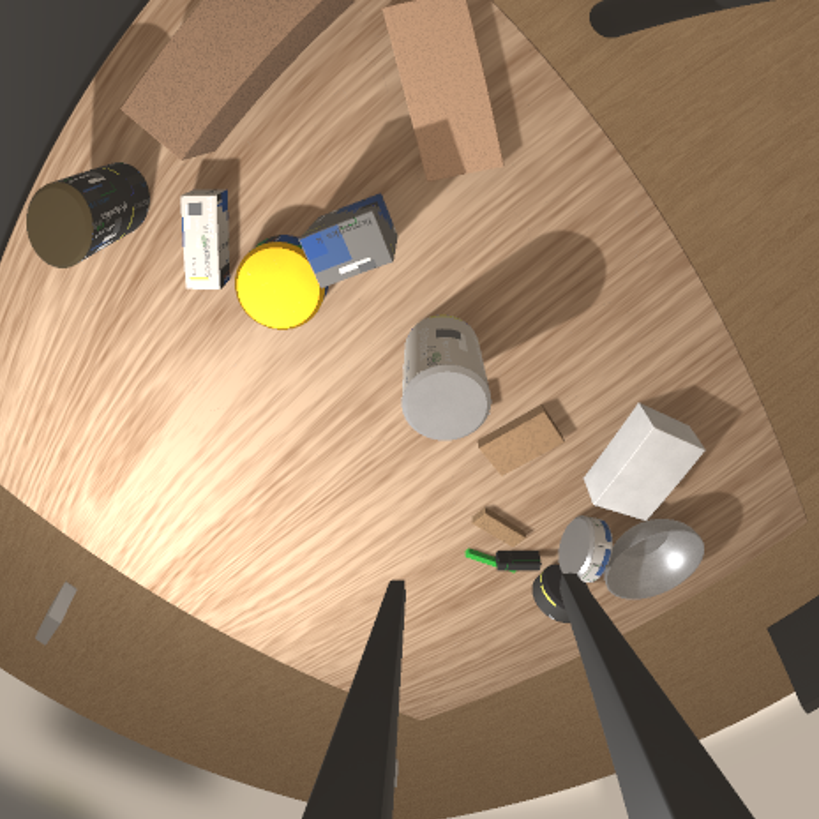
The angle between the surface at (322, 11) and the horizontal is 89 degrees.
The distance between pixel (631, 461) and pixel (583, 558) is 5.6 inches.
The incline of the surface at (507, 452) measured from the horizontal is 0 degrees.
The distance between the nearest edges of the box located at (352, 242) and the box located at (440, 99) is 1.6 inches.
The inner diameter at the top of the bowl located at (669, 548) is 5.7 inches.
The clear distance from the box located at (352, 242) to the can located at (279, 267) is 0.4 inches.
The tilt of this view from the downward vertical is 33 degrees.
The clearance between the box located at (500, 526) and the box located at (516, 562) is 0.7 inches.
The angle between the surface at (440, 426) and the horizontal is 0 degrees.
